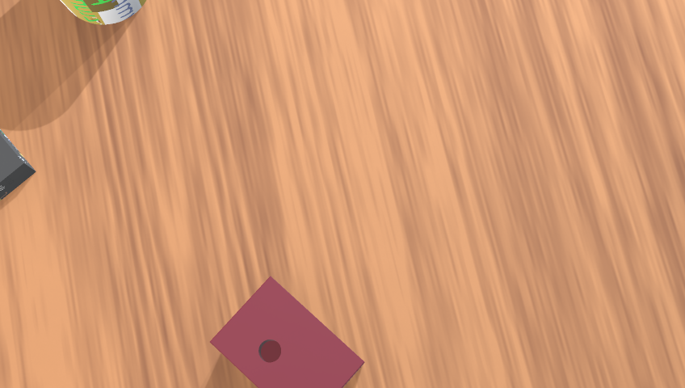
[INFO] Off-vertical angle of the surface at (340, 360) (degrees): 90
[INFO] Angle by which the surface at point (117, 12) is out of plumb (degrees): 4
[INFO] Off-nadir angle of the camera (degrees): 13
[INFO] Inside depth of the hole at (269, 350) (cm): 1.2
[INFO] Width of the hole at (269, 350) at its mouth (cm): 1.1
